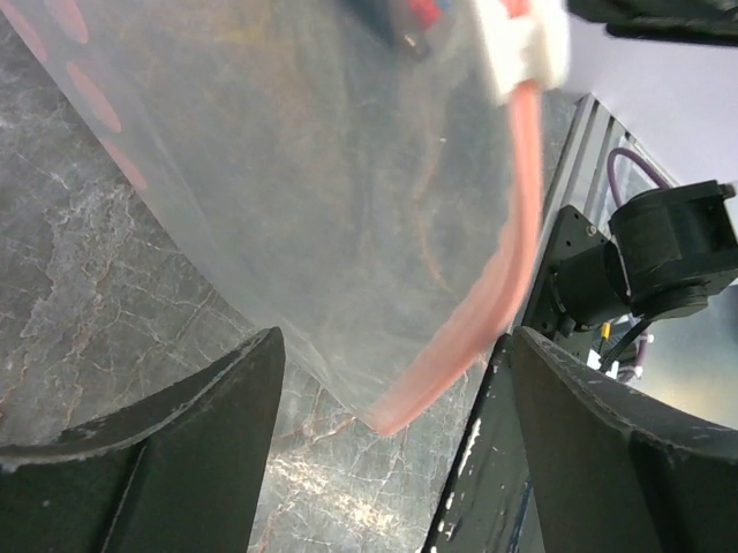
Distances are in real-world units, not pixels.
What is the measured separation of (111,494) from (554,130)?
1.846 feet

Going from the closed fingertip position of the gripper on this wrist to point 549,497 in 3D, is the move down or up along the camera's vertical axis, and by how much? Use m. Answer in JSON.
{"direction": "down", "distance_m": 0.031}

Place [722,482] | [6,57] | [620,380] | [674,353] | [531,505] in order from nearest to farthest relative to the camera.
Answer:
1. [722,482]
2. [6,57]
3. [531,505]
4. [620,380]
5. [674,353]

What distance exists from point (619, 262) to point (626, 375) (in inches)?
5.28

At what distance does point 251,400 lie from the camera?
4.63 inches

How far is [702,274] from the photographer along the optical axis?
0.31 m

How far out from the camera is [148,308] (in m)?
0.28

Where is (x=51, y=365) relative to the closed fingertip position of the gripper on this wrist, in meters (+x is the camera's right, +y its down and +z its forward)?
(-0.160, 0.024, 0.098)

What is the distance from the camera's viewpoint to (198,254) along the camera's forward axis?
0.985 feet

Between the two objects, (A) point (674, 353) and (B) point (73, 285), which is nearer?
(B) point (73, 285)

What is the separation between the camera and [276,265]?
32.3 cm

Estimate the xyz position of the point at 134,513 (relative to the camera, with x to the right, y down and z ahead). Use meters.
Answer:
(-0.031, 0.031, 0.068)

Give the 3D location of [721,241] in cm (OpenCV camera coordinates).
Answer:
(23.4, -2.3, 31.3)

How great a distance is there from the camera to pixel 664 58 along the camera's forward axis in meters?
0.54

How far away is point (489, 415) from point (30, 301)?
0.946 ft

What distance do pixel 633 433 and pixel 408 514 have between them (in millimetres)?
264

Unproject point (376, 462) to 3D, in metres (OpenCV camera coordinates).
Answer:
(0.005, 0.115, 0.307)

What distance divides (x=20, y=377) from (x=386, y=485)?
0.20m

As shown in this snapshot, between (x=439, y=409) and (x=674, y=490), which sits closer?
(x=674, y=490)

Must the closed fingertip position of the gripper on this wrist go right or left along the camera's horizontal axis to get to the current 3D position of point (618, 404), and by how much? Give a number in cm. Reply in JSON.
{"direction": "right", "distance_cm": 3.6}

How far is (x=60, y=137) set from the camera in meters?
0.28

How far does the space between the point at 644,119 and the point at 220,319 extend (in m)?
0.57

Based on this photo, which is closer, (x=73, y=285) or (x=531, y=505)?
(x=73, y=285)

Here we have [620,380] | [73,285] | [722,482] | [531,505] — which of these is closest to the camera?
[722,482]

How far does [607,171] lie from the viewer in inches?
22.08

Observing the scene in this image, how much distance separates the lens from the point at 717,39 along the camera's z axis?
0.11m

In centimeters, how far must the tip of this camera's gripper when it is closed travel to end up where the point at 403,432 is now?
19.3
